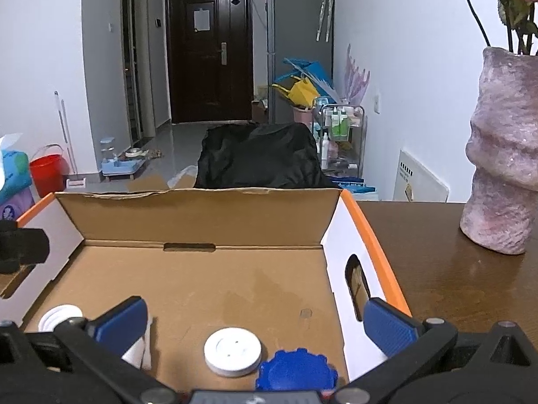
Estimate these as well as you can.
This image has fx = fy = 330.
**Question:** teleop here, will the white round lid fit between the pads at 9 cm open? Return a boolean.
**Answer:** True

**Question:** How far back from the lens is the blue ridged cap? Tell me briefly.
**Answer:** Approximately 19.4 cm.

**Question:** distance camera the white round lid
Tell me briefly.
**Answer:** Approximately 21.8 cm.

**Question:** how far away is the blue ridged cap near (297, 370) from the white round lid near (232, 350)
Answer in a sentence.
**Answer:** My estimate is 4.9 cm.

